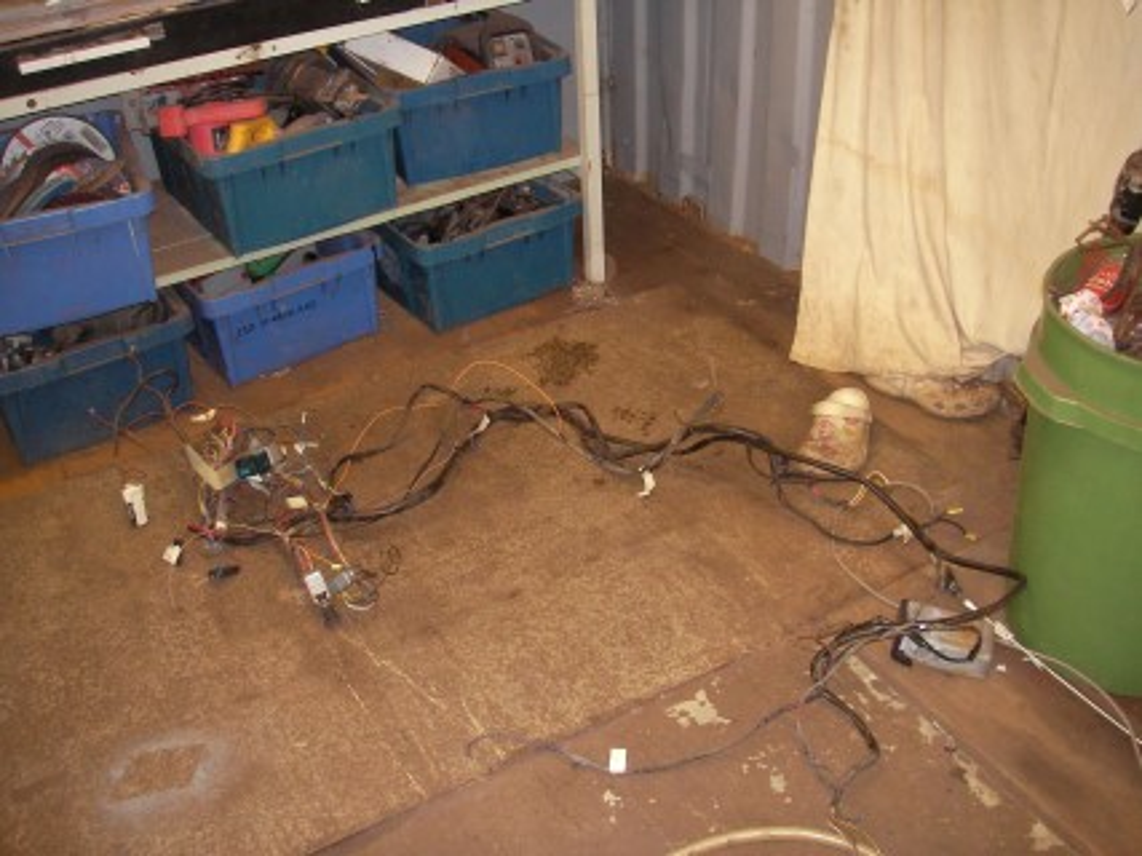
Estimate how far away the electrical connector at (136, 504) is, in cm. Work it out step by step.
Edge pixels: (132, 482), (137, 527)
Actual size ≈ 8.8 cm
Size in pixels = sqrt((137 - 132)^2 + (527 - 482)^2) = 45 px
Focal length ≈ 1250 px
Depth = focal length * actual size / size in pixels = 1250 * 8.8 / 45 = 244.4 cm
